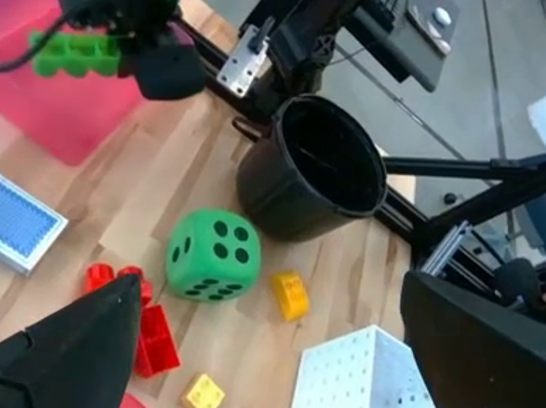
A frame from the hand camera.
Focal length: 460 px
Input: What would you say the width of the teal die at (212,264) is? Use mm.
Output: 102
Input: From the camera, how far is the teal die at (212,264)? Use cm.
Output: 45.9
